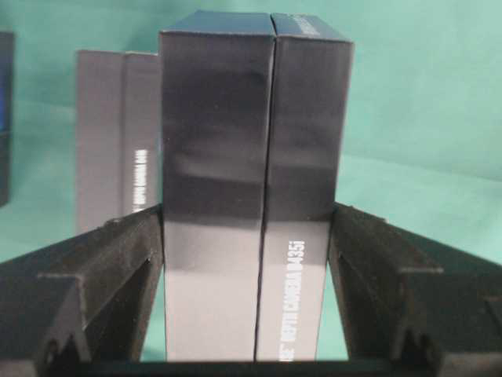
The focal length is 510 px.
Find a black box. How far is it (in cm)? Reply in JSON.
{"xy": [252, 156], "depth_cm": 14.4}
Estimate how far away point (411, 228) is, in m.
0.427
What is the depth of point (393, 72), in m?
0.399
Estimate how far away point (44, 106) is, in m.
0.421
